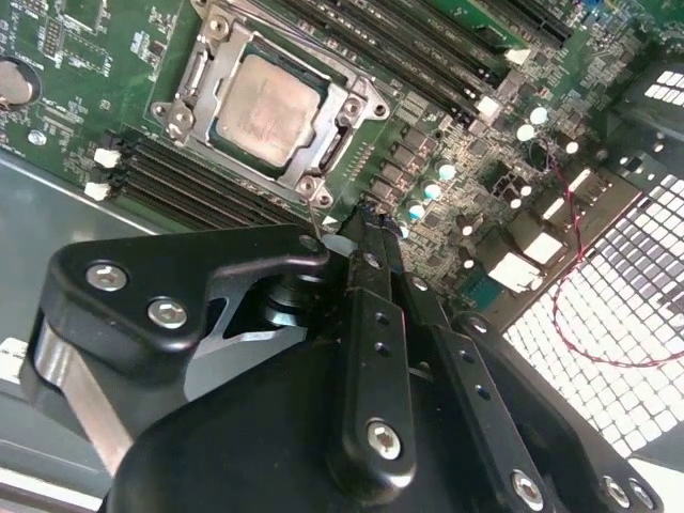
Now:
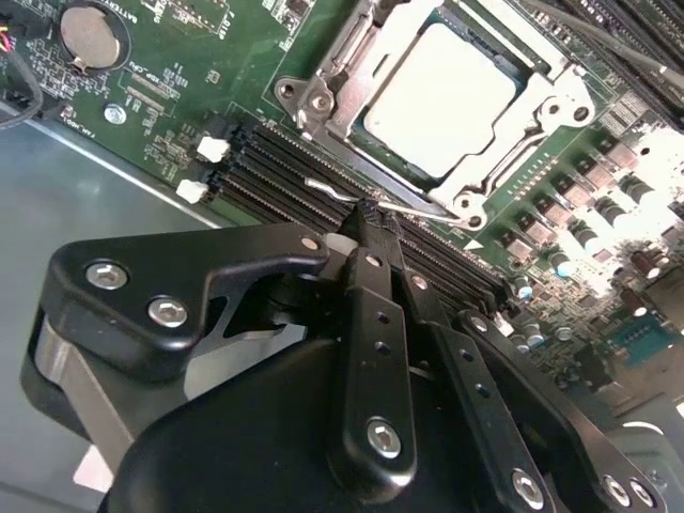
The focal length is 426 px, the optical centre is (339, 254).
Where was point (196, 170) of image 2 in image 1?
[96, 174]
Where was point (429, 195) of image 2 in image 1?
[278, 181]
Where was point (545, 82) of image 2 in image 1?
[341, 90]
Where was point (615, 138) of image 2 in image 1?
[411, 126]
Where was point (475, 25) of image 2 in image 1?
[281, 53]
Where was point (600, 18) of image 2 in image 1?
[372, 41]
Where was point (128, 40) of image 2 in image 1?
[39, 82]
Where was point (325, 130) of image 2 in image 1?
[193, 138]
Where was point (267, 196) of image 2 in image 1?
[160, 192]
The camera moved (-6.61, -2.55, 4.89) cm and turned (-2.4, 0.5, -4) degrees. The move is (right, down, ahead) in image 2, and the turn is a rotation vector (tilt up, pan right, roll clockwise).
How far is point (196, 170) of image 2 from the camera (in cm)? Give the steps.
Match in image 1: (96, 174)
Lens distortion: small
Corrected for the turn = (96, 174) rotated by (2.4, -0.5, 4) degrees = (96, 138)
Disparity in x = 96 - 196 = -100 px
Pixels from centre = 96 - 339 = -243 px
Depth = (focal length * move right - pixels from centre * move ahead) / disparity = (426 * (-6.61) - (-243) * 4.89) / (-100) = (-2815.86 - (-1188.27)) / (-100) = -1627.59 / (-100) = 16.3 cm
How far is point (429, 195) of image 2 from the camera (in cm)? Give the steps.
Match in image 1: (278, 181)
Lens distortion: small
Corrected for the turn = (278, 181) rotated by (2.4, -0.5, 4) degrees = (280, 158)
Disparity in x = 280 - 429 = -149 px
Pixels from centre = 280 - 339 = -59 px
Depth = (focal length * move right - pixels from centre * move ahead) / disparity = (426 * (-6.61) - (-59) * 4.89) / (-149) = (-2815.86 - (-288.51)) / (-149) = -2527.35 / (-149) = 17.0 cm
